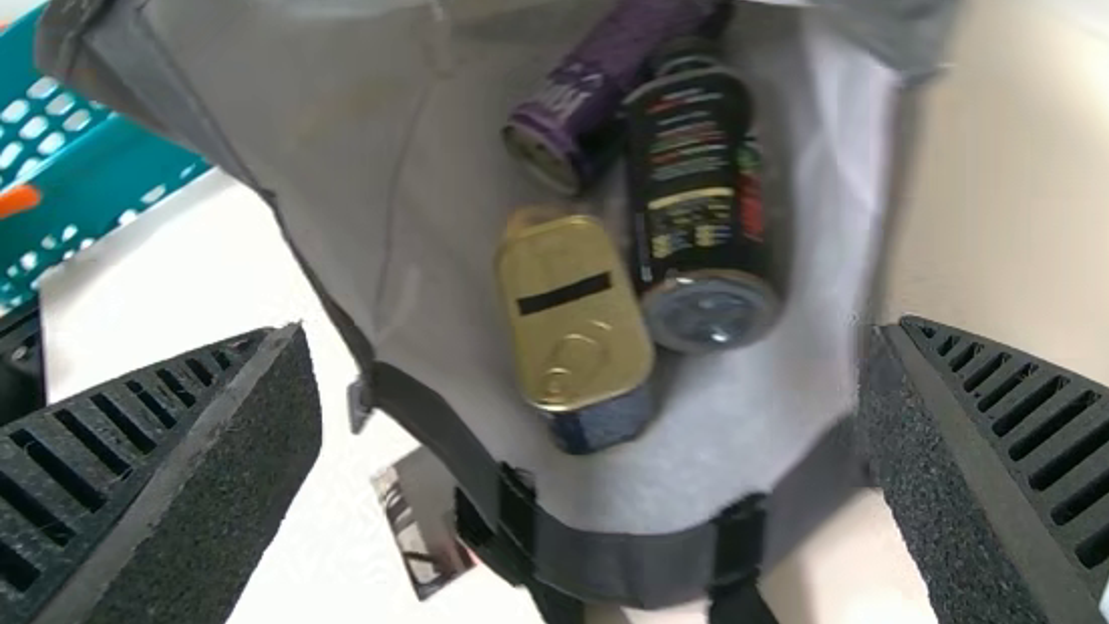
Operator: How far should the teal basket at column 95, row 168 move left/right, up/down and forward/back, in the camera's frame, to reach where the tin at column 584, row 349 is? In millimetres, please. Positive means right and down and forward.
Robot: (338, 106, -188)
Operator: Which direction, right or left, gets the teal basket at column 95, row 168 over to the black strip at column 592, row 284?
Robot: right
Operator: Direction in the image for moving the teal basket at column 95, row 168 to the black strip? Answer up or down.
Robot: down
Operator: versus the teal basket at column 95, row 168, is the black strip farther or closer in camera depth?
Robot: closer
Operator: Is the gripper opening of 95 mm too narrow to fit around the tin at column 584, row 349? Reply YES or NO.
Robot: NO
